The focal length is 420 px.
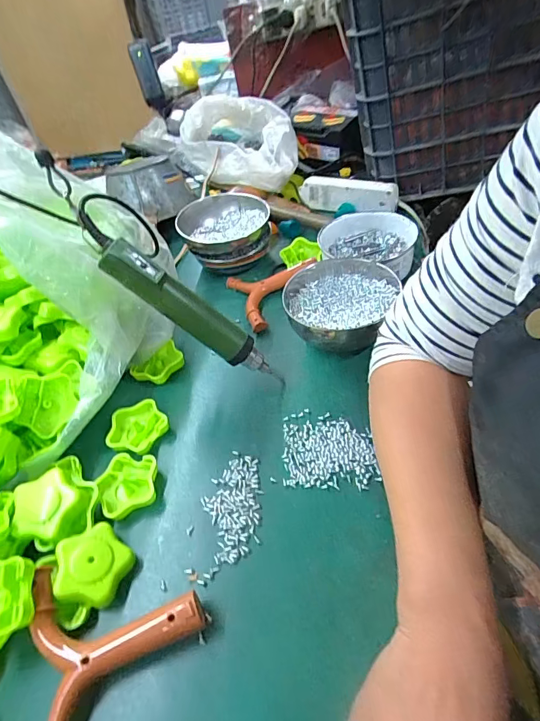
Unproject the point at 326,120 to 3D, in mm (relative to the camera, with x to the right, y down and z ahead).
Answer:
(99, -421, 734)

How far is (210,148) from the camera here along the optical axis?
73.3 cm

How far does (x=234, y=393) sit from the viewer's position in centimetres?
51.5

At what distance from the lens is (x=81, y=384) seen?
18.55 inches

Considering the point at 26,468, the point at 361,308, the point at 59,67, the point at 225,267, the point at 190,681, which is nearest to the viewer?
the point at 190,681

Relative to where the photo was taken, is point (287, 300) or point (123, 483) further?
point (287, 300)

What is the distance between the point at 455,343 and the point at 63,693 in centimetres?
38.7

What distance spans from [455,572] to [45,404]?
41.6 cm

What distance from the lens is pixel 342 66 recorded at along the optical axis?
0.767 meters

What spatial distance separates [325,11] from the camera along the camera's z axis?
0.671 metres

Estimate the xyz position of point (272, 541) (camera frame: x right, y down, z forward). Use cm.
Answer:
(0.2, 16.7, 38.4)

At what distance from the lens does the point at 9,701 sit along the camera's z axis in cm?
32.8

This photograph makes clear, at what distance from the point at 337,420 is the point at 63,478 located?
28.5cm

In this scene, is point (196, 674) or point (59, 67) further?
point (59, 67)

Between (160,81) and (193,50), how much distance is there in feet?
0.368

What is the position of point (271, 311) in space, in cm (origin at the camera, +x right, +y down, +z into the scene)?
(0.3, -6.9, 58.8)

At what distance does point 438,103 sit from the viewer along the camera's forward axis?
0.557 meters

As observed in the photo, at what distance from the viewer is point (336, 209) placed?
704 millimetres

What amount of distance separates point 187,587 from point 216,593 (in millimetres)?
26

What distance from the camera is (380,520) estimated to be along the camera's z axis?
1.253 ft

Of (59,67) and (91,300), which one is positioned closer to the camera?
(91,300)

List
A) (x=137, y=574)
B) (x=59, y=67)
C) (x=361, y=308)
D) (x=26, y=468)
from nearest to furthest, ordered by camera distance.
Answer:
(x=137, y=574) < (x=26, y=468) < (x=361, y=308) < (x=59, y=67)

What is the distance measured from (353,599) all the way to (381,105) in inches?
23.71
